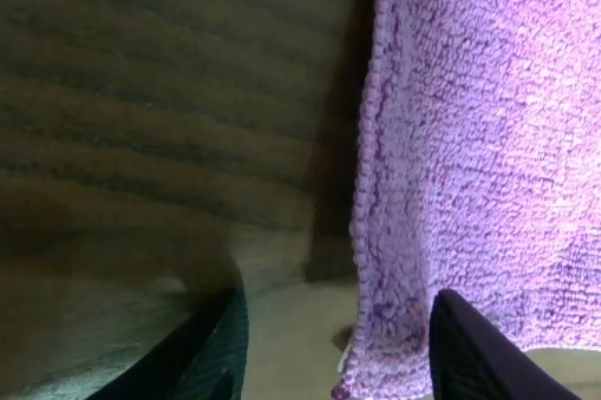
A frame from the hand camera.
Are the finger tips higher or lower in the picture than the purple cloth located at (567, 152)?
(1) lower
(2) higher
(1)
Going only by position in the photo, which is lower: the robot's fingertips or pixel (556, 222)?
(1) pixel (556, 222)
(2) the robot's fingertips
(2)
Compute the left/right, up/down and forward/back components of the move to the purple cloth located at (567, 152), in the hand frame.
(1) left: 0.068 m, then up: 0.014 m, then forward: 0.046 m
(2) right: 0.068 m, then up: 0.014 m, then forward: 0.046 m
(2)
